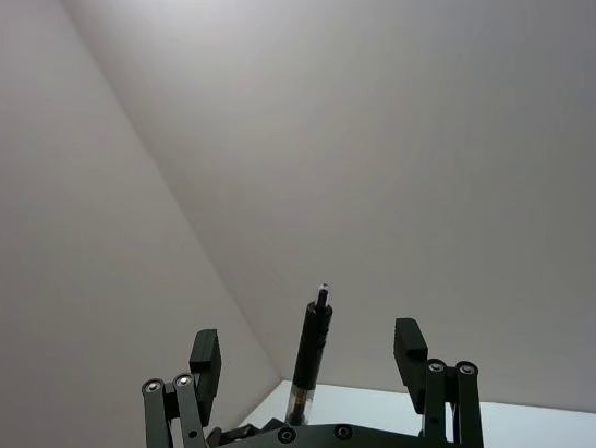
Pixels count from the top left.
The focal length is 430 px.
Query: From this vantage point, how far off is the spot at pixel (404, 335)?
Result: 16.8 centimeters
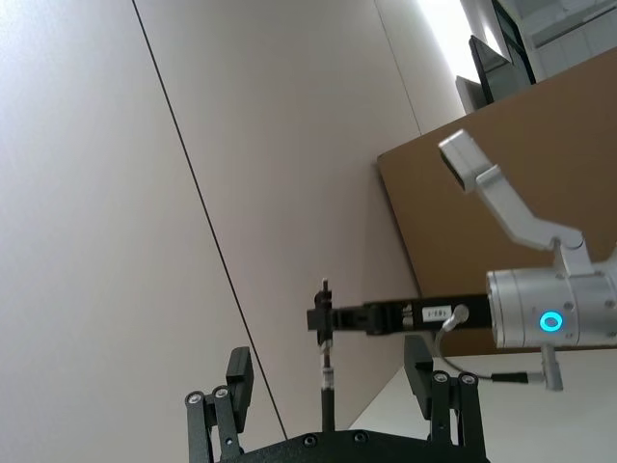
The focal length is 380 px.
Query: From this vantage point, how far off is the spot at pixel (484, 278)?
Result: 95.7 centimeters
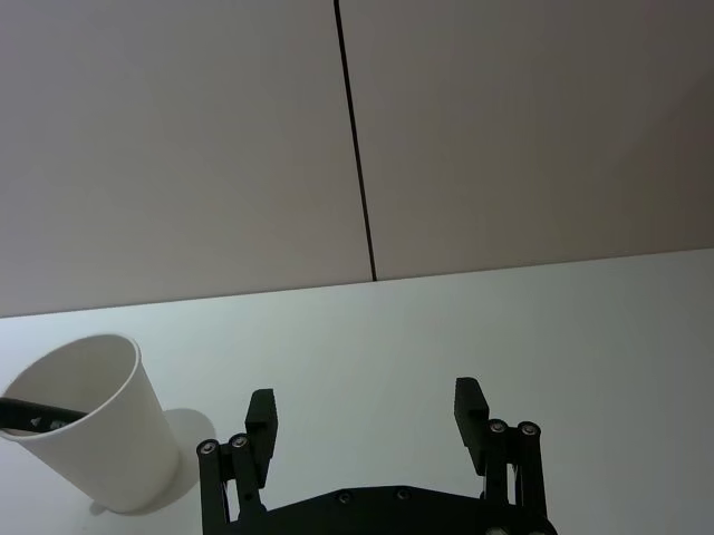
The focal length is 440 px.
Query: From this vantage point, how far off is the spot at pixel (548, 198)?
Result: 49.0 centimeters
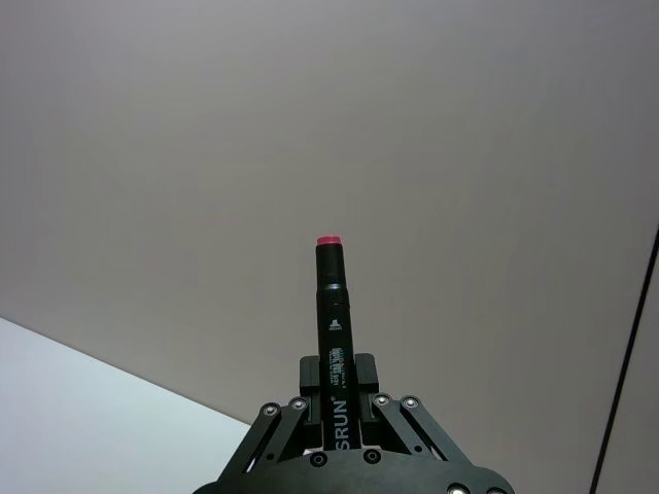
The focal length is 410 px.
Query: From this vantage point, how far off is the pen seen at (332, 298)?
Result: 16.1 centimeters
